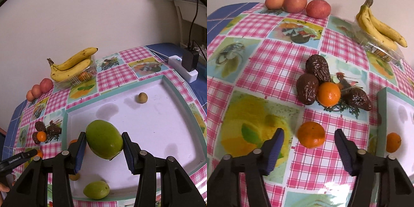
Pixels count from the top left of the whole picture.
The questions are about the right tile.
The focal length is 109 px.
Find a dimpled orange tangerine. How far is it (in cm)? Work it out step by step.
Pixel: (311, 134)
Endpoints: (298, 140), (324, 129)
Apparent span = √((324 − 298)² + (140 − 129)²) = 28 px
True span ≈ 3.5 cm
Distance = focal length × true span ÷ apparent span = 109 × 3.5 ÷ 28 = 13.6 cm
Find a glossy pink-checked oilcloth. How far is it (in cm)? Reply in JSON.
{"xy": [264, 76], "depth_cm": 16.8}
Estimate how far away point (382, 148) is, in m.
0.140
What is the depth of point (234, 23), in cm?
20.1
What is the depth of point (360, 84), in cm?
20.4
